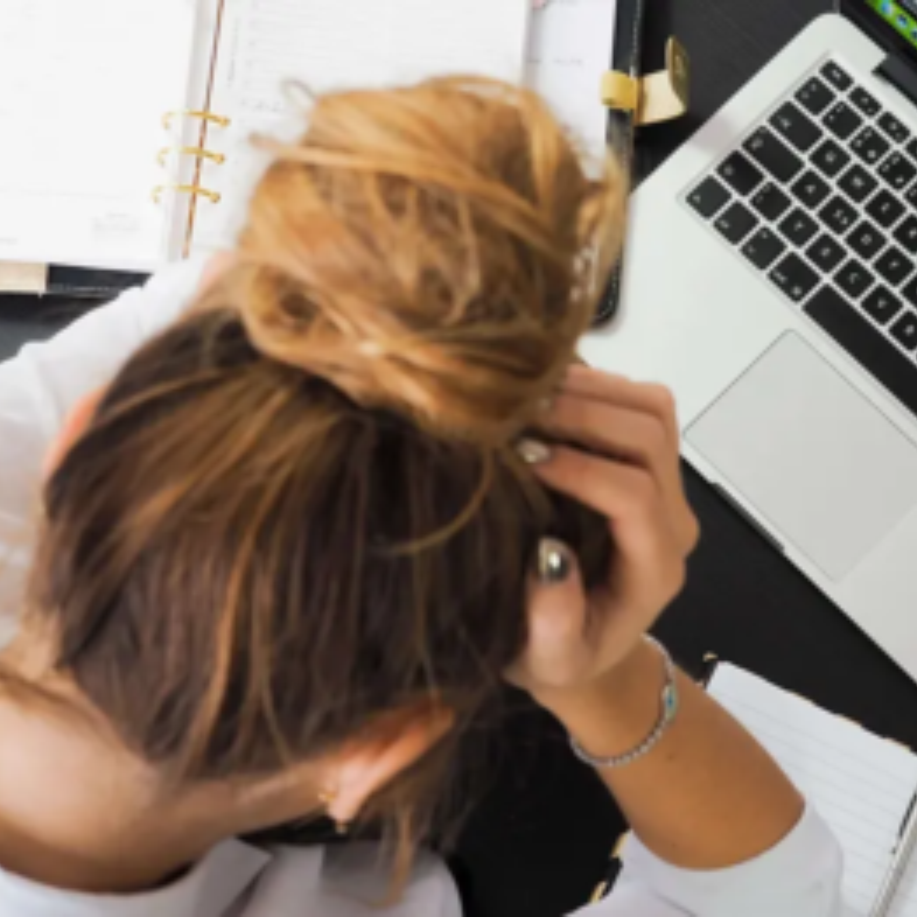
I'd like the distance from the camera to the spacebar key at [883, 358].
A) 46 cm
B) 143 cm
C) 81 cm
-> C
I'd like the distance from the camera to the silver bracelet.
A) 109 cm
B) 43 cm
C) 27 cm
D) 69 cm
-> D
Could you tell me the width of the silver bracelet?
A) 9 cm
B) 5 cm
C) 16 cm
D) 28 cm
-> B
